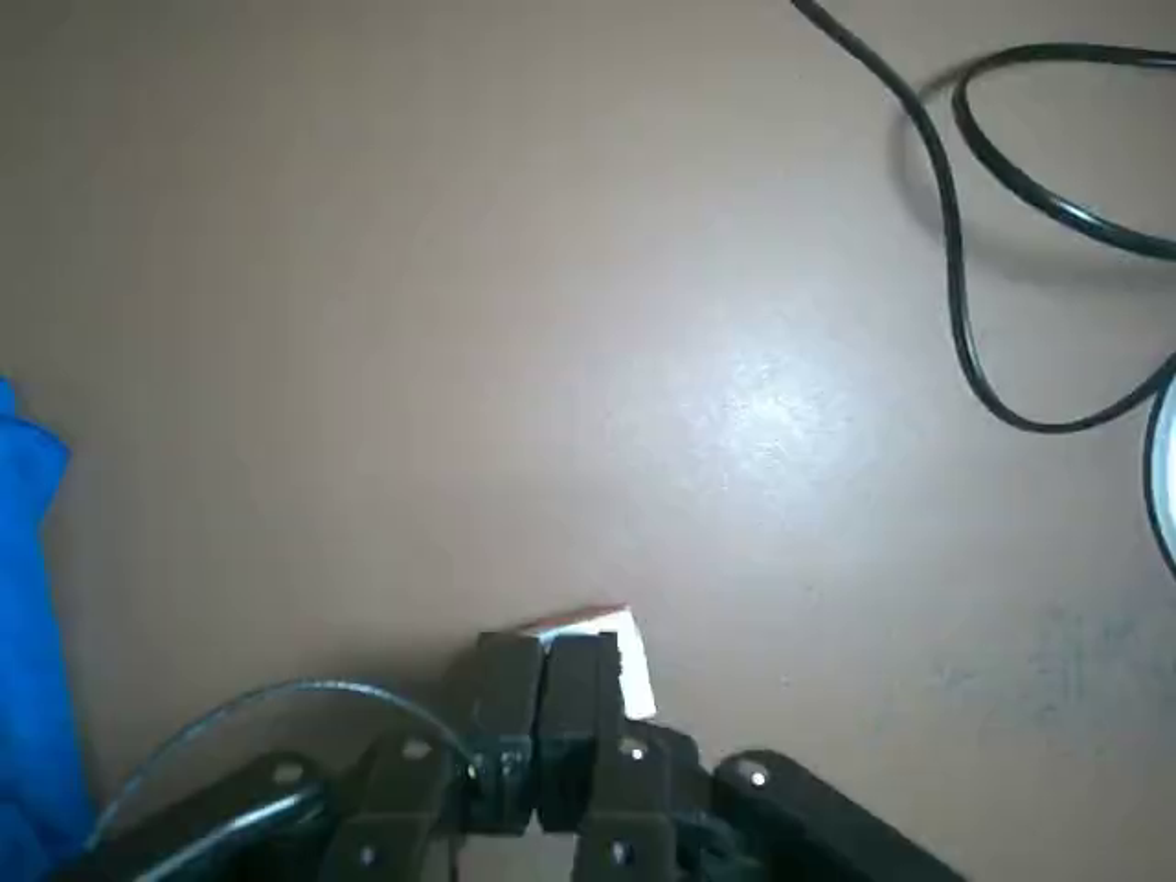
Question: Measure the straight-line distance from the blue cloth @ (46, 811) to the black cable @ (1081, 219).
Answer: roughly 36.3 centimeters

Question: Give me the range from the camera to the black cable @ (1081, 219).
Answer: roughly 18.8 centimeters

